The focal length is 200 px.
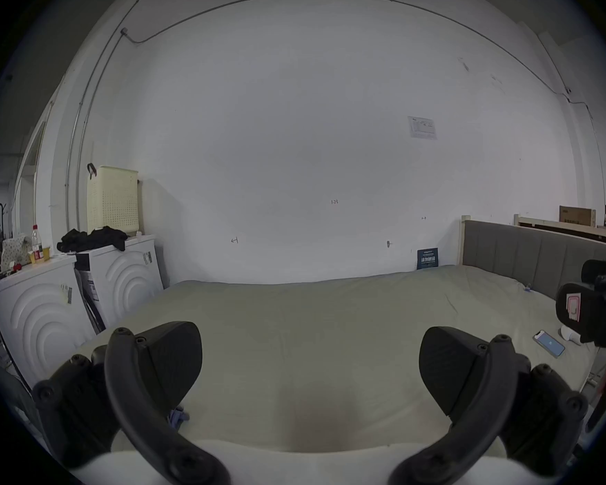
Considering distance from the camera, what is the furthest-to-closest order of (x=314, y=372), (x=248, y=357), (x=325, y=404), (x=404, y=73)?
(x=404, y=73) > (x=248, y=357) > (x=314, y=372) > (x=325, y=404)

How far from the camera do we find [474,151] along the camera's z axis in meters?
1.018

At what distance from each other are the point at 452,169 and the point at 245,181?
1438 mm

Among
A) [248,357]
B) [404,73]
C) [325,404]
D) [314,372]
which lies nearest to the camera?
[325,404]

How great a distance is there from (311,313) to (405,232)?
0.822 metres

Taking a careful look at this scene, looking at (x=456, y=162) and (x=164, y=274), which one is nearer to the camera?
(x=456, y=162)

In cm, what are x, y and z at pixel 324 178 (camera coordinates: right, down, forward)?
(12.9, -38.0, 112.4)

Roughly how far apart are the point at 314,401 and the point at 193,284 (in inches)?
41.10

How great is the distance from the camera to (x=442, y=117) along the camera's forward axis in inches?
39.20

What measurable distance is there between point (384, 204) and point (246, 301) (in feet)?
3.168

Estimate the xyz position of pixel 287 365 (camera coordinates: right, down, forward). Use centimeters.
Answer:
(-4.7, 34.6, 48.4)

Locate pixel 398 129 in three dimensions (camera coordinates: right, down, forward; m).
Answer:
(0.620, -0.738, 1.044)

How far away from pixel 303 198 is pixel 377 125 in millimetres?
685

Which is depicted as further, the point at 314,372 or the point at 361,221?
the point at 361,221

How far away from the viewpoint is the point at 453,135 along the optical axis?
3.328 ft

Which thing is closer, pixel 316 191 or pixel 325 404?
pixel 325 404

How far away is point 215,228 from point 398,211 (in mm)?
1185

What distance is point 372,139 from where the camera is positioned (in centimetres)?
106.8

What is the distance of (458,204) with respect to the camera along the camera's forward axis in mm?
1099

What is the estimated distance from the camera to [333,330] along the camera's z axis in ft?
2.083

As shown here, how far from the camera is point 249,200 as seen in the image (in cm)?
116.2

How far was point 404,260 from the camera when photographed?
1182 mm

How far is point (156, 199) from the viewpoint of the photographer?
46.73 inches
